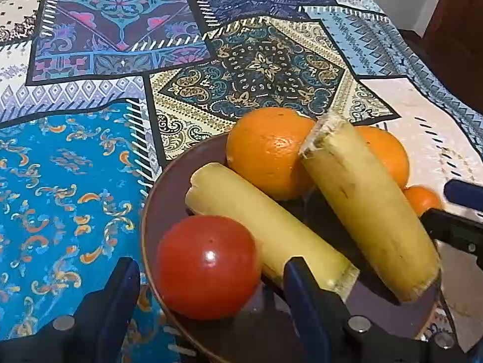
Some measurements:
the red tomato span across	46 mm
